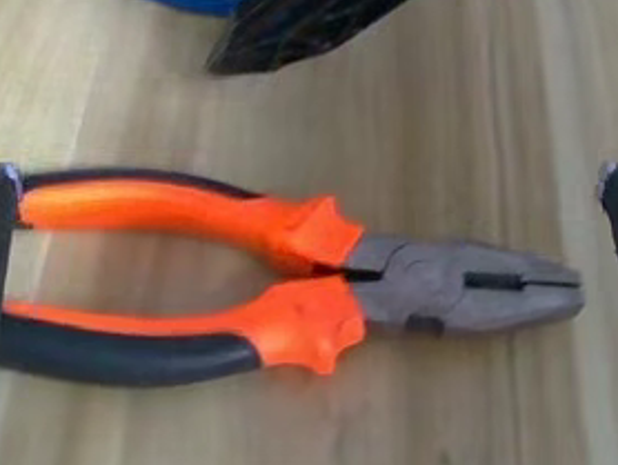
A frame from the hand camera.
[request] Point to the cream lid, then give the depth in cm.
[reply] Not in frame
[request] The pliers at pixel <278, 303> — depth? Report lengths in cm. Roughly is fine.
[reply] 20 centimetres
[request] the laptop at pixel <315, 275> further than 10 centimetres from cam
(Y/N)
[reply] No laptop in view
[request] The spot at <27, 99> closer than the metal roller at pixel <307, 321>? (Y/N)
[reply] Not found
